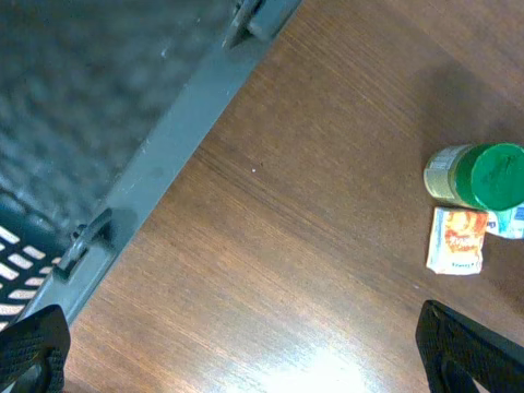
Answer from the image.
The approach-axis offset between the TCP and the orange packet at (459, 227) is 28 cm.
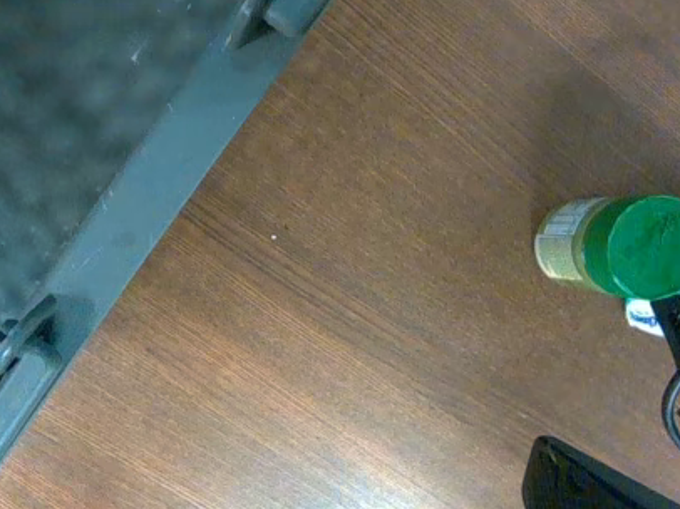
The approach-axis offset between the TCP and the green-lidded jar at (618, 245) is 24 cm.
